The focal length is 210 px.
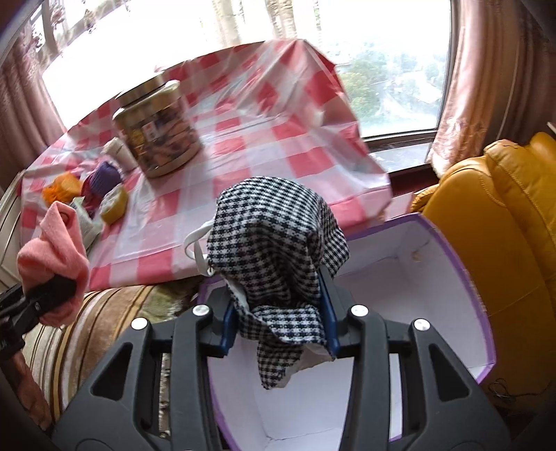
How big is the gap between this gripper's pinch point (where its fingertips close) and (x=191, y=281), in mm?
172

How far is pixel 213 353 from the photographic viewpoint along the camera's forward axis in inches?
2.62

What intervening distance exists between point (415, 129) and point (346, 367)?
4.763 feet

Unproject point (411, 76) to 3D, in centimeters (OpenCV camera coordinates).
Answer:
(74.2, -79.9, 84.6)

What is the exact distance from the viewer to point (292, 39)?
30.8 centimetres

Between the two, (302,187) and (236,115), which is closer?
(302,187)

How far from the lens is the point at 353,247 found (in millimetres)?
264

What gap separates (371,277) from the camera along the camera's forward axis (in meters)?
0.312

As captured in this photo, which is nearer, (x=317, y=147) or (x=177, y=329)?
(x=177, y=329)

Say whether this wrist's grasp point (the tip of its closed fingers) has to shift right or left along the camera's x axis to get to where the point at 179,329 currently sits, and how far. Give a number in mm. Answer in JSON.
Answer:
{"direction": "left", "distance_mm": 38}

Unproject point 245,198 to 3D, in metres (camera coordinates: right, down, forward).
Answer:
(-0.016, -0.009, 0.101)

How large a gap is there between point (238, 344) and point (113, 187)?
0.388 meters

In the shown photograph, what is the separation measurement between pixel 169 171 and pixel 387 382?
39.4 cm

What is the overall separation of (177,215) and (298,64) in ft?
1.054

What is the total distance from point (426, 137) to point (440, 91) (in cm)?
34.9

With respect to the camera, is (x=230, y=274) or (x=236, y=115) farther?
(x=236, y=115)

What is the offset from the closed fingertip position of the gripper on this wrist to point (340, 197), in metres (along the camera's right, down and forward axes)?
(0.069, -0.060, 0.114)

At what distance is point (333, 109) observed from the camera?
0.288 metres

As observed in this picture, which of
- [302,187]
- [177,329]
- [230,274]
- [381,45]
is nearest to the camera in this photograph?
[177,329]

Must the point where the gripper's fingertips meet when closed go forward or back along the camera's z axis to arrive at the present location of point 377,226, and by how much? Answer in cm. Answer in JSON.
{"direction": "forward", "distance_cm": 11.6}

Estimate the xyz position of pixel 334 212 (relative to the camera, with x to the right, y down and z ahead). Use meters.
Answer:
(0.059, -0.005, 0.231)

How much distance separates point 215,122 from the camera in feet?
1.494

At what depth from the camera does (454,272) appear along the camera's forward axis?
0.647ft

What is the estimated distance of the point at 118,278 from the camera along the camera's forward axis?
213 mm

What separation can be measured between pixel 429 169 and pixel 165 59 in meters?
1.373

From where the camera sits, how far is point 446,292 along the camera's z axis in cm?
21.1

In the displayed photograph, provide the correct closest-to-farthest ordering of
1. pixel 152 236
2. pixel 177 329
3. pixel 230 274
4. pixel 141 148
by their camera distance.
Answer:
pixel 177 329
pixel 230 274
pixel 152 236
pixel 141 148
